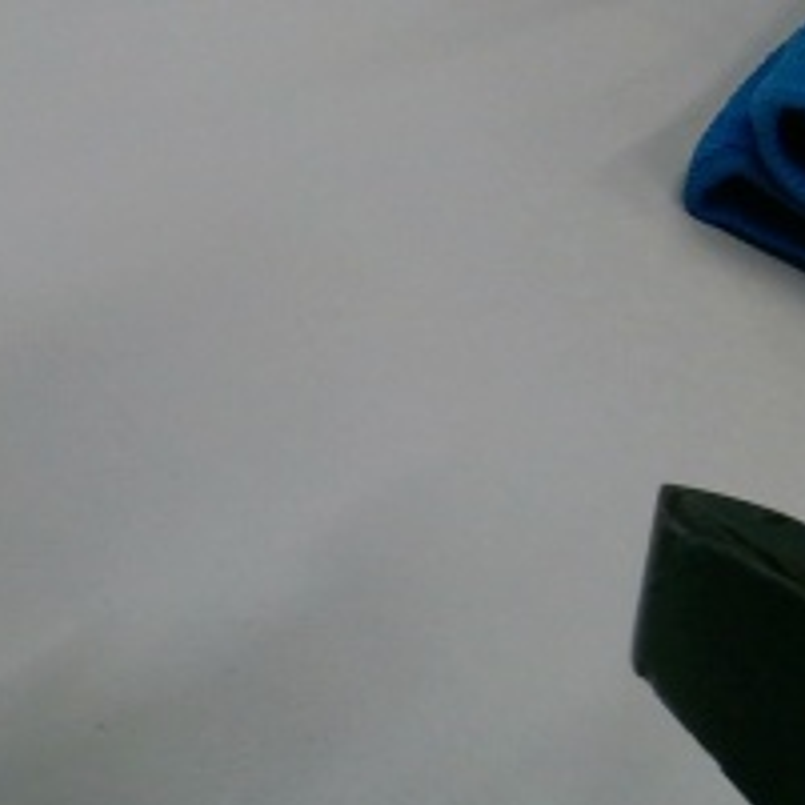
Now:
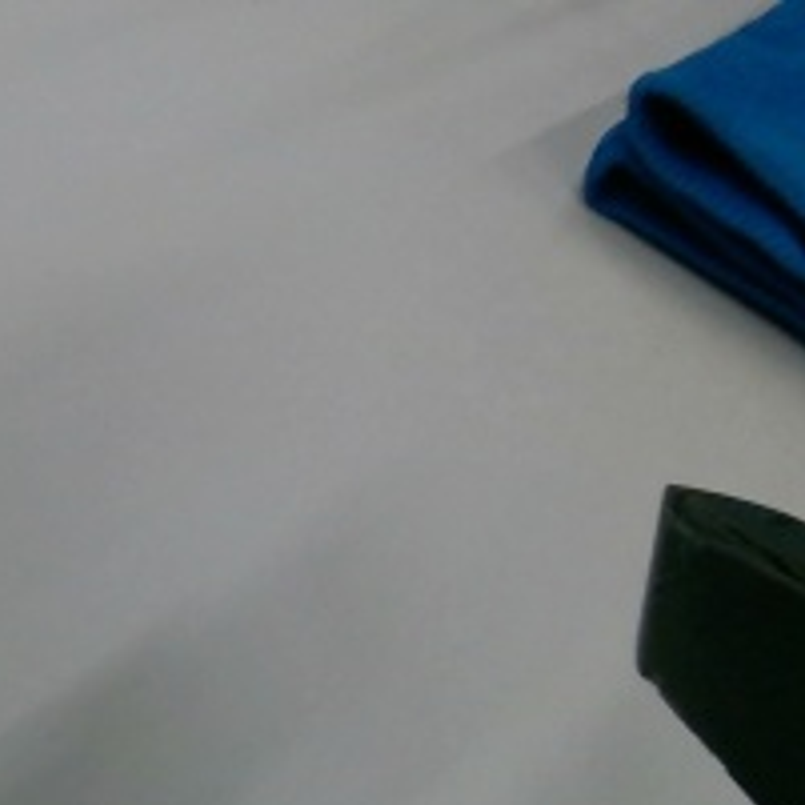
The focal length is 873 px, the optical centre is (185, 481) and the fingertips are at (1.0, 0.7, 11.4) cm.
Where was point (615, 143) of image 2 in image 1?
[732, 154]
